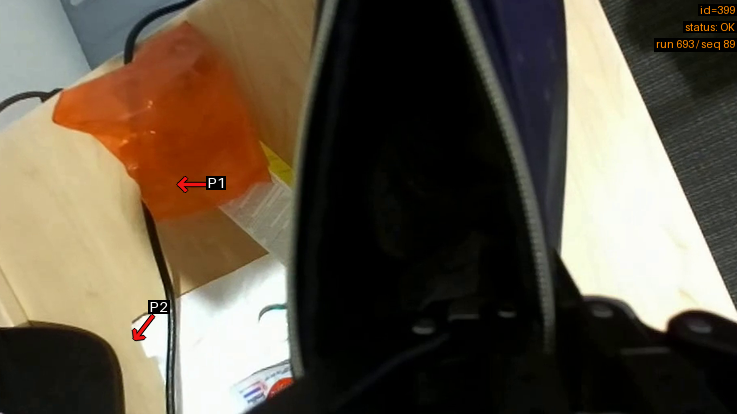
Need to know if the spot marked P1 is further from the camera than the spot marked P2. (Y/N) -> N
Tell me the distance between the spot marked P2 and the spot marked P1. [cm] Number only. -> 18.4
